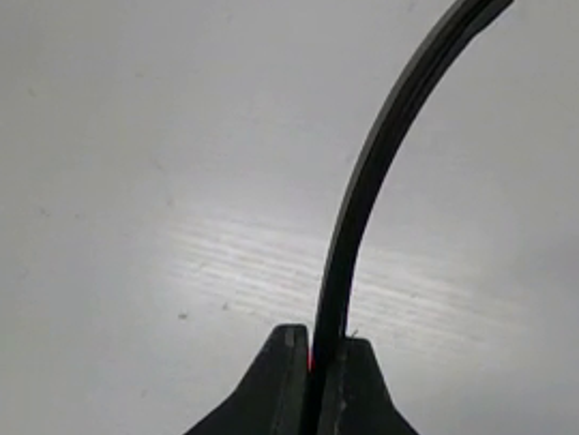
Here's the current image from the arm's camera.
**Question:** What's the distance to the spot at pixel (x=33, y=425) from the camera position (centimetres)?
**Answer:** 49.8

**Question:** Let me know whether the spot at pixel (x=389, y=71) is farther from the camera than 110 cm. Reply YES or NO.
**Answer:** NO

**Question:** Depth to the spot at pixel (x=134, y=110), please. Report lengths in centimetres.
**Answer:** 51.9

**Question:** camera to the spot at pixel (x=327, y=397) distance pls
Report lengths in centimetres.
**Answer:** 10.8

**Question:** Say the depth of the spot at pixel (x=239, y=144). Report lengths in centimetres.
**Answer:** 50.1

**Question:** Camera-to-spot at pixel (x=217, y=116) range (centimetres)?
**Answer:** 50.7

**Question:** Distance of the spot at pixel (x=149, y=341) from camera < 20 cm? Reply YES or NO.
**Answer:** NO

